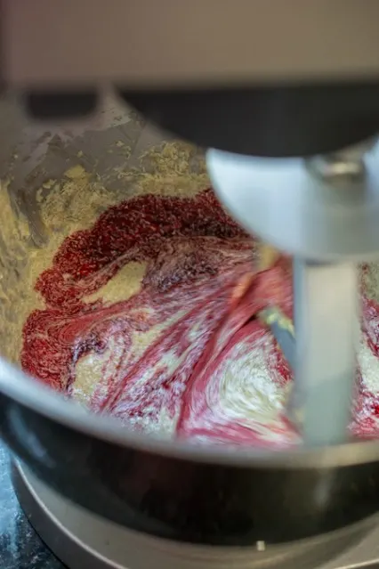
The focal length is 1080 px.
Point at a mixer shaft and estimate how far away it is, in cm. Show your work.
Pixel: (324, 348)
Edge pixels: (322, 444), (326, 264)
Span in the image = √((326 − 322)² + (444 − 264)²) = 180 px
Actual span ≈ 8.5 cm
Depth = focal length × actual span / span in the image = 1080 × 8.5 / 180 = 51.0 cm
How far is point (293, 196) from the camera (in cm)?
47.2
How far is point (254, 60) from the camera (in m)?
0.36
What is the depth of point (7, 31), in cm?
36.4
